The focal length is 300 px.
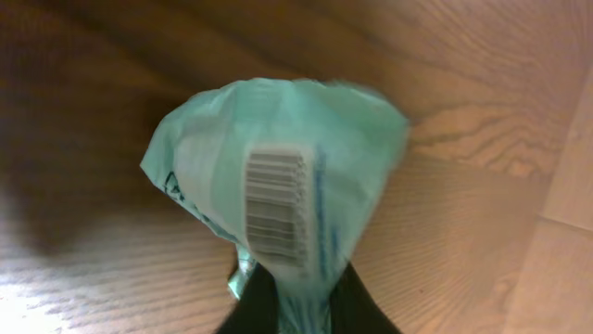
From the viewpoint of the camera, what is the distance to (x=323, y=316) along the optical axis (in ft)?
0.216

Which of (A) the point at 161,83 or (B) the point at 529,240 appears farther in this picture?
(B) the point at 529,240

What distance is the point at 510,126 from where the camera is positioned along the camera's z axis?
0.313 m

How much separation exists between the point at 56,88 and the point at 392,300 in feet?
0.788

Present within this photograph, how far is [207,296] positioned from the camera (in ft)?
0.400

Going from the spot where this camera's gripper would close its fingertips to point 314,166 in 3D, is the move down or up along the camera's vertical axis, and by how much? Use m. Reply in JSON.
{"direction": "up", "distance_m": 0.035}

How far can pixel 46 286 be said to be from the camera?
86 millimetres

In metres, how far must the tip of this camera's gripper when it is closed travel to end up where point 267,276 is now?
0.021

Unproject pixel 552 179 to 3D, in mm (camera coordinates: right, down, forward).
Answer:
(456, 24, 524)

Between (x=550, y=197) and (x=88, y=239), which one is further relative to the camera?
(x=550, y=197)

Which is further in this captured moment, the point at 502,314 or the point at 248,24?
the point at 502,314

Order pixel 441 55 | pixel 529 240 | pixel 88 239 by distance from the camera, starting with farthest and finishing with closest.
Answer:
1. pixel 529 240
2. pixel 441 55
3. pixel 88 239

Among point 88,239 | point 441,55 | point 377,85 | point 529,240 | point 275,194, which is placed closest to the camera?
point 275,194

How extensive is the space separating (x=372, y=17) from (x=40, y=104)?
137mm

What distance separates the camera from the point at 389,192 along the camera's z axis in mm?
192

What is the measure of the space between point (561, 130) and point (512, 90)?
27.4cm

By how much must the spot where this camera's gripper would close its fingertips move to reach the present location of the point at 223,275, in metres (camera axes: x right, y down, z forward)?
(-0.029, 0.011, 0.030)

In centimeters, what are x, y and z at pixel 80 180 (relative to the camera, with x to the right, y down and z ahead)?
(-6.1, 0.4, 8.5)

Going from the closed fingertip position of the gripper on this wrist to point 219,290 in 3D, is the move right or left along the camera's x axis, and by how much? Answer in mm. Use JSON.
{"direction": "left", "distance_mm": 31}

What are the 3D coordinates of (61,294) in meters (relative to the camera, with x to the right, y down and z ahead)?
(-0.069, 0.038, 0.089)

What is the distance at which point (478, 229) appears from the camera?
325mm

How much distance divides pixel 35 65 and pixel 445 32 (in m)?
0.207

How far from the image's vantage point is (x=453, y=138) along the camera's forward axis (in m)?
0.233

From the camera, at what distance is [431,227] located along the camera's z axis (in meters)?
0.245

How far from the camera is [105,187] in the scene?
0.295 feet

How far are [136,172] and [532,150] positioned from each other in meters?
0.474

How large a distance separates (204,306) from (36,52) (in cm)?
10.2
